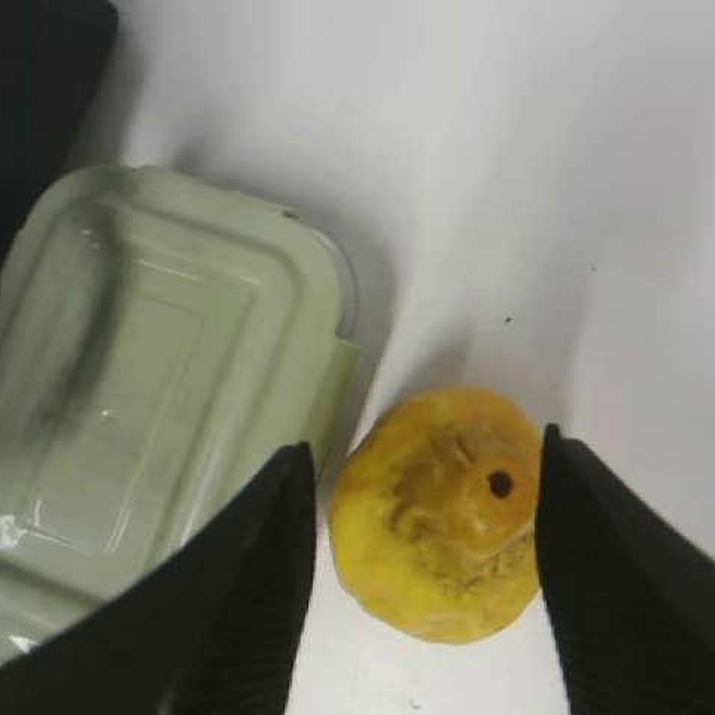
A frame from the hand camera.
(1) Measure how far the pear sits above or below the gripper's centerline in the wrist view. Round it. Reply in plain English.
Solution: 0.04 m down.
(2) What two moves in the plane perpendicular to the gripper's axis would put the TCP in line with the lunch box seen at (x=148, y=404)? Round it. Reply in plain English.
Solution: Shift 0.08 m left and 0.03 m down.
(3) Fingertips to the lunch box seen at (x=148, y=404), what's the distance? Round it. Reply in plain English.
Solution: Looks like 0.12 m.
